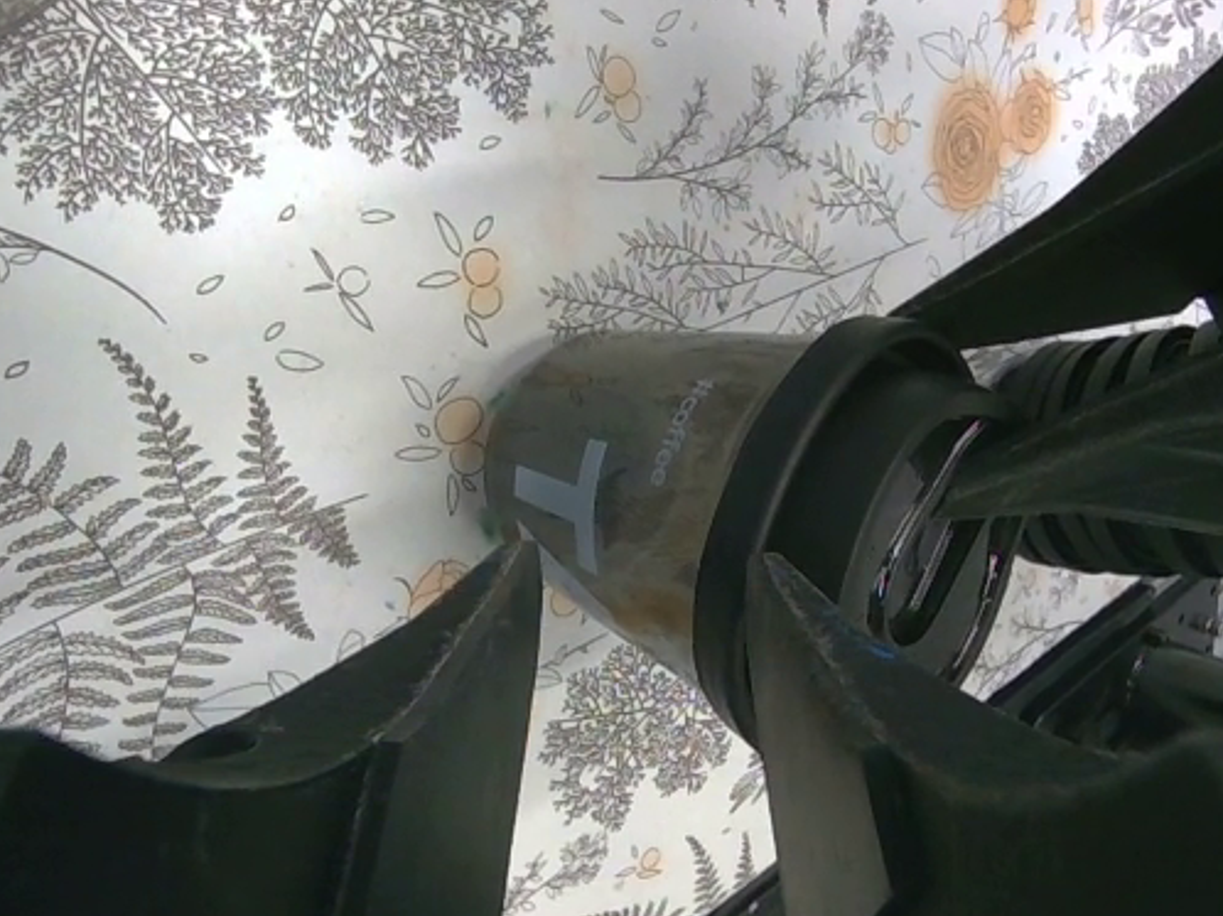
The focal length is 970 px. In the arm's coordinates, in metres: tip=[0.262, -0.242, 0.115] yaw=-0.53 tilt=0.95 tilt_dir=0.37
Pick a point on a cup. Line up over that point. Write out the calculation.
Cup: pixel (632, 472)
Spot straight below the gripper: (369, 472)
Error right in the picture ≈ 0.020 m
Error up in the picture ≈ 0.009 m
Picture right, in the arm's axes = (cos(yaw), sin(yaw)) = (cos(-0.53), sin(-0.53)) = (0.863, -0.506)
Picture up, in the arm's axes = (-sin(yaw), cos(yaw)) = (0.506, 0.863)
Move = error right × picture right + error up × picture up = 0.020 × (0.863, -0.506) + 0.009 × (0.506, 0.863) = (0.022, -0.002) m
New position = tip + move = (0.262, -0.242) + (0.022, -0.002) = (0.284, -0.244) m
Length of the move = √(0.022² + (-0.002)²) = 0.022 m
Already lined up (within 0.02 m)? 0.022 ≥ 0.02, so no
